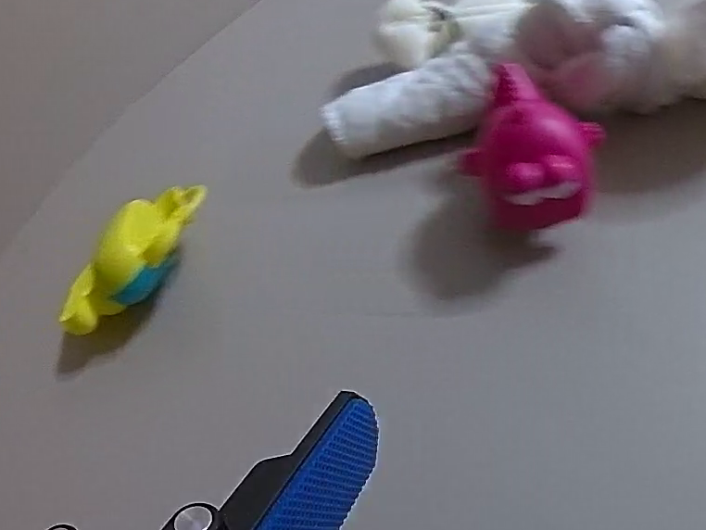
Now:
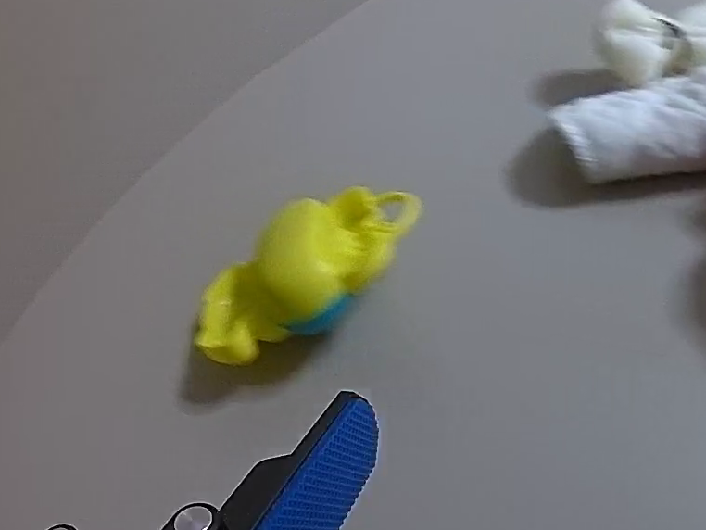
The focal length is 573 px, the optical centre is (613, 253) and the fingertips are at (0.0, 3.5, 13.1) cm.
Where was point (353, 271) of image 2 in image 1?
[149, 248]
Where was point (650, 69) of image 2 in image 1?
[420, 53]
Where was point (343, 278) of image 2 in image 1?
[143, 254]
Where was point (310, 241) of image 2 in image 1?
[125, 229]
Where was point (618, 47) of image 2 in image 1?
[390, 38]
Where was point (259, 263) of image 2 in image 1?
[98, 252]
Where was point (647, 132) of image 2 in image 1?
[390, 107]
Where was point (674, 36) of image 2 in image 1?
[442, 19]
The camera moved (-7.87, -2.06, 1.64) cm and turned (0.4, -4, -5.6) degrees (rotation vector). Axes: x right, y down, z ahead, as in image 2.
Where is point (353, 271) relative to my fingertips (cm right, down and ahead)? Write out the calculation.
Same point in image 1: (149, 248)
Lens distortion: too large to triangulate
Depth ~ 14.9 cm
Right of the camera ~ -7.3 cm
Down from the camera ~ 0.5 cm
Offset = (right, down, depth) - fingertips = (-7.3, 0.5, 14.9) - (0.0, 3.5, 13.1) = (-7.3, -3.0, 1.8) cm
Between the fingers? no
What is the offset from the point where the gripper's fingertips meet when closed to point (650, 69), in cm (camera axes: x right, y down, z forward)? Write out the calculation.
Same point in image 1: (420, 53)
Lens distortion: too large to triangulate
Depth ~ 23.1 cm
Right of the camera ~ 1.6 cm
Down from the camera ~ -7.7 cm
Offset = (right, down, depth) - fingertips = (1.6, -7.7, 23.1) - (0.0, 3.5, 13.1) = (1.6, -11.2, 10.0) cm
Between the fingers? no
